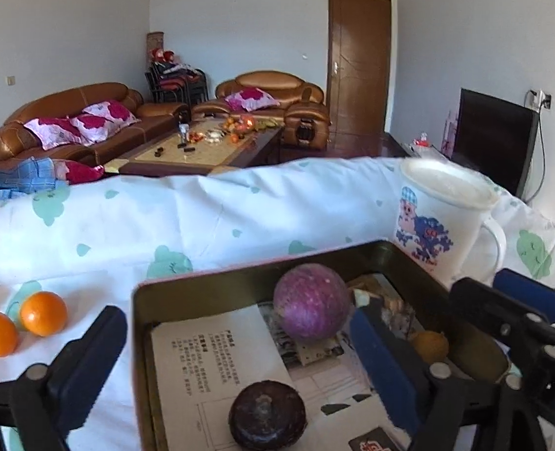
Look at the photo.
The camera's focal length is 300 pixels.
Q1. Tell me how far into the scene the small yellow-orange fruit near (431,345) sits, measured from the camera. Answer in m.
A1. Looks like 0.17 m.

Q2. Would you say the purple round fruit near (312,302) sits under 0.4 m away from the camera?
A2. yes

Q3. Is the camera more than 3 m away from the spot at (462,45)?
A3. no

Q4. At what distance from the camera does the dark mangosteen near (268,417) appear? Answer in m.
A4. 0.12 m from the camera.

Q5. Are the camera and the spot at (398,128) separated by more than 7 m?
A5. no

